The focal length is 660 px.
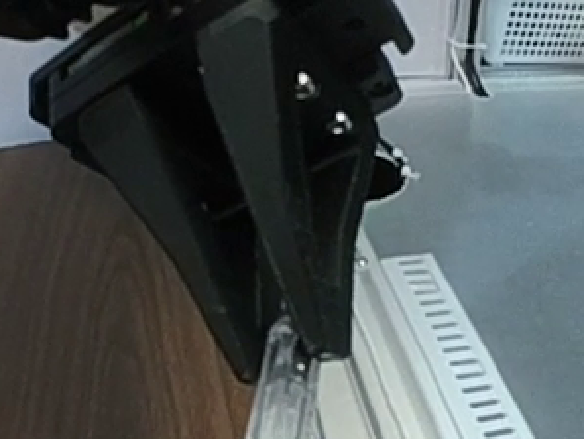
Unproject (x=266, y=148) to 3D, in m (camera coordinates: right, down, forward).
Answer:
(-0.005, -0.015, 0.141)

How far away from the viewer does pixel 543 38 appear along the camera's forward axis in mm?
768

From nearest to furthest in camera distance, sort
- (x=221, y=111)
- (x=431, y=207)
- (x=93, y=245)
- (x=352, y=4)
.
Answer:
1. (x=221, y=111)
2. (x=352, y=4)
3. (x=93, y=245)
4. (x=431, y=207)

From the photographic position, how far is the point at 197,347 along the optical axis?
396mm

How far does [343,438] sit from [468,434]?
0.07m

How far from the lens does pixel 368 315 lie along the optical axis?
1.361ft

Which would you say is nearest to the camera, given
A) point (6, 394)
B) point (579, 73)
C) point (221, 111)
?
point (221, 111)

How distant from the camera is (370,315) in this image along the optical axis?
415 mm

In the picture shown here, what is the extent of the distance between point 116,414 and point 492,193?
0.35 m

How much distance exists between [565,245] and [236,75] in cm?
40.7

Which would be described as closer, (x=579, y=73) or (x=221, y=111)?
(x=221, y=111)

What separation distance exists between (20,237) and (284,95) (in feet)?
1.37

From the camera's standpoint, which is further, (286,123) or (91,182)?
(91,182)

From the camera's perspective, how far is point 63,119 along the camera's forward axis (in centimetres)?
16.5

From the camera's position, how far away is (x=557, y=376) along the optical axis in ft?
1.20

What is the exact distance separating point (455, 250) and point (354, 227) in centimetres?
32.4

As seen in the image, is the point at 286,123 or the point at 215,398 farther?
the point at 215,398

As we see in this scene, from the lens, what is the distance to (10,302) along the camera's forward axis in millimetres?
432

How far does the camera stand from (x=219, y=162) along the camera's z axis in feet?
0.54

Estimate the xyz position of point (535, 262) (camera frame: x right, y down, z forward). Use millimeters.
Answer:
(178, 30, 461)

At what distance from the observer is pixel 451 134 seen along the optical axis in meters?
0.64

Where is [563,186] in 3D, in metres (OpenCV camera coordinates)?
(0.241, -0.031, 0.554)

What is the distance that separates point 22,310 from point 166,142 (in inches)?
12.64
